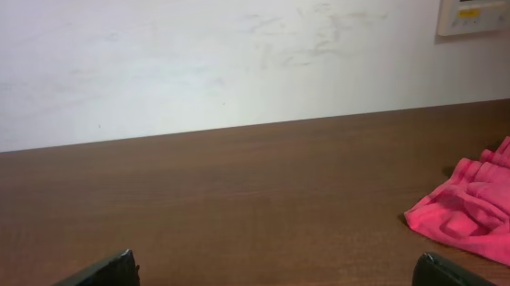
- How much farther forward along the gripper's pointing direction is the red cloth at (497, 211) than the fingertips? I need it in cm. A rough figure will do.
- 19 centimeters
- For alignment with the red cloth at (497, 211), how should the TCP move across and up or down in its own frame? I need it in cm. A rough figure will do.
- right by 24 centimeters, then down by 11 centimeters
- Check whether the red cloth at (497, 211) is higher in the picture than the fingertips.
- yes
